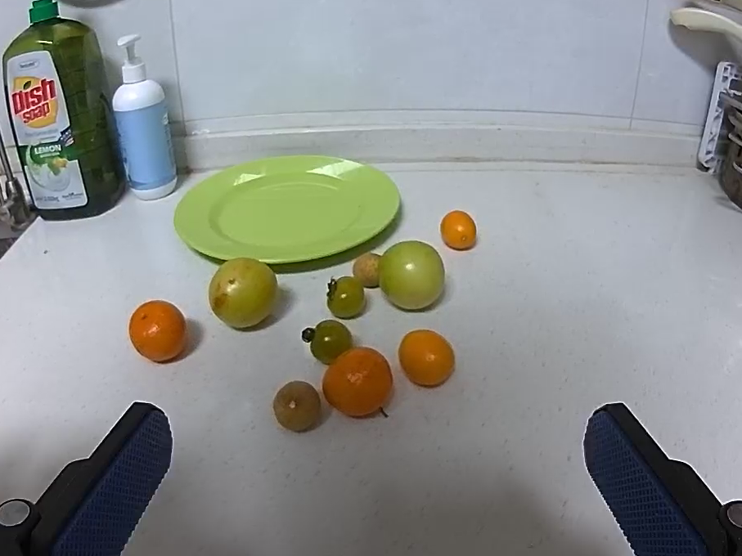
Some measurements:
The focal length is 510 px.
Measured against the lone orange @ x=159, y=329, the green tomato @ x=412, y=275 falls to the right in the image.
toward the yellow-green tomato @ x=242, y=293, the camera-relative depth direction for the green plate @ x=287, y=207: closer
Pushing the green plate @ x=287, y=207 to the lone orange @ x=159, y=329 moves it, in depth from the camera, closer
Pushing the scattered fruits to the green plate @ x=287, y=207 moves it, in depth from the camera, farther
